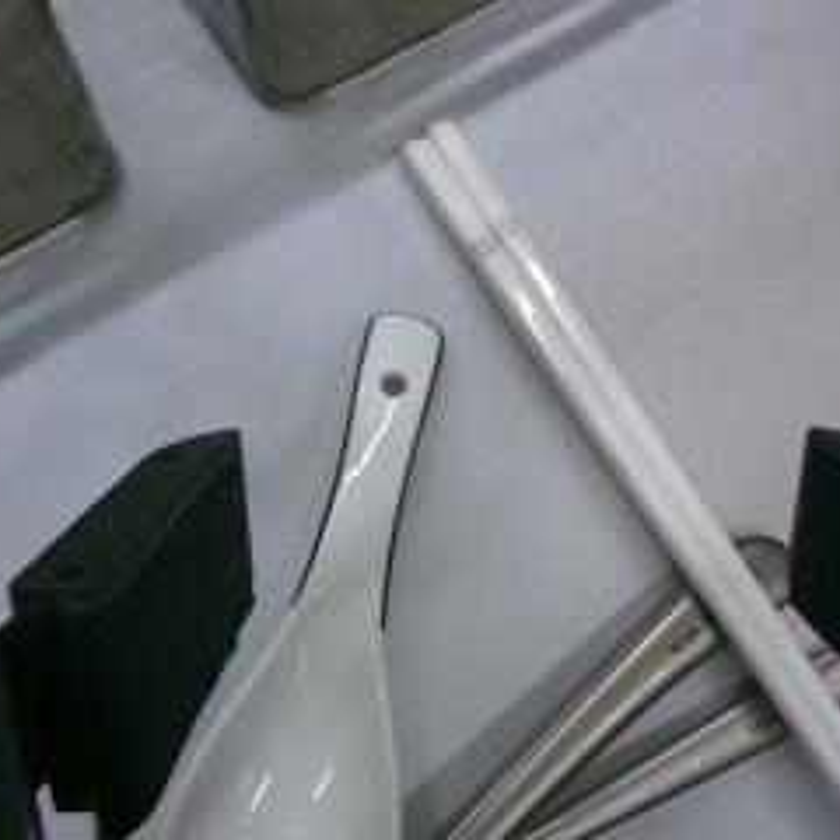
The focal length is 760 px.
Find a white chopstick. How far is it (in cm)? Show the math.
Position in the image: (442, 169)
Opposite edges: (637, 505), (684, 474)
Size in the image = √((684 − 637)² + (505 − 474)²) = 56 px
True size ≈ 1.3 cm
Depth = focal length × true size ÷ size in the image = 760 × 1.3 ÷ 56 = 17.6 cm
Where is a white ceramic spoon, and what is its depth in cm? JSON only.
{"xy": [288, 778], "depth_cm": 15.1}
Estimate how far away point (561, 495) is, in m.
0.174
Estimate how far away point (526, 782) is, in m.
0.155
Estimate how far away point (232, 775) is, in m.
0.150
